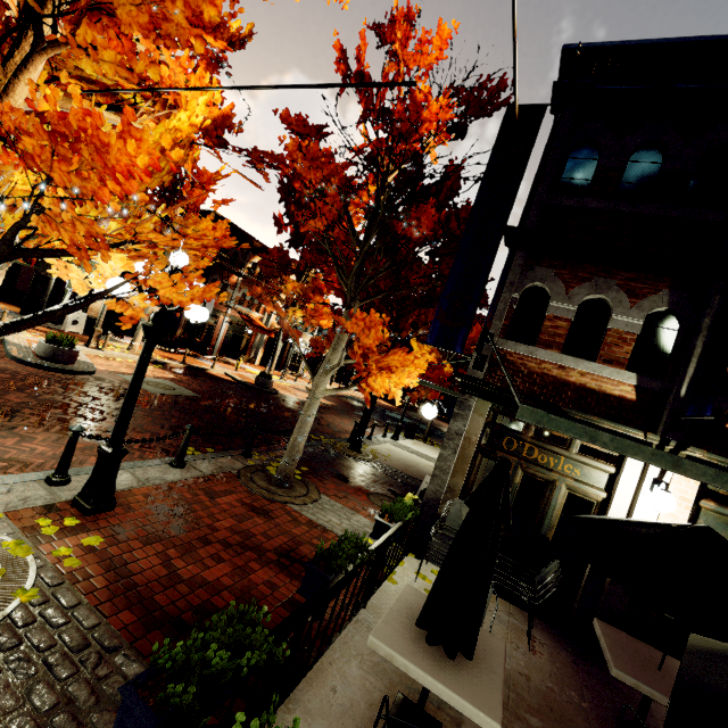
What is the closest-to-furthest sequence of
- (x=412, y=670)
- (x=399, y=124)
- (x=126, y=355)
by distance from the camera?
(x=412, y=670) < (x=399, y=124) < (x=126, y=355)

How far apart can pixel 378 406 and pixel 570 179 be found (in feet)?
90.7

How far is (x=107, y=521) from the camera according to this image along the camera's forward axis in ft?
15.9

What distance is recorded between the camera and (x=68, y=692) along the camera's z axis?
2.74 metres

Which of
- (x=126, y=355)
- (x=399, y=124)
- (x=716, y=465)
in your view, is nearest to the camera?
(x=716, y=465)

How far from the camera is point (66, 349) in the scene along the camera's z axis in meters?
11.1

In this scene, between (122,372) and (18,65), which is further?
(122,372)

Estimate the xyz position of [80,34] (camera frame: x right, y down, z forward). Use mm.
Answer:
(-2179, -2529, 2795)

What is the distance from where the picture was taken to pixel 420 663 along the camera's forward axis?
118 inches

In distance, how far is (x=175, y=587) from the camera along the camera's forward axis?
162 inches

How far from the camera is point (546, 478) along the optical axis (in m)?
6.34

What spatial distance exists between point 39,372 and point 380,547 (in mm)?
11156

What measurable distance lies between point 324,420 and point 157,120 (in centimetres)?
1471

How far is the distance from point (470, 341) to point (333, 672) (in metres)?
18.2

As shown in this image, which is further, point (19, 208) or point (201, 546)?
point (201, 546)

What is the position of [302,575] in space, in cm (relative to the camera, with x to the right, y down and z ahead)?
(-87, 296, 511)

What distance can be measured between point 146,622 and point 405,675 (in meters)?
2.75

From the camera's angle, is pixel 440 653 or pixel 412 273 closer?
pixel 440 653

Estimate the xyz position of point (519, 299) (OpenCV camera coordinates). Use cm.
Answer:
(294, -122, 690)

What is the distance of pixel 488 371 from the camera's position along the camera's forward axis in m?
6.79

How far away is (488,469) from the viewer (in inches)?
362

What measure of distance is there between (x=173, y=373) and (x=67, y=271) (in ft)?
44.2

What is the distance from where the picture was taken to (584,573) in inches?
232
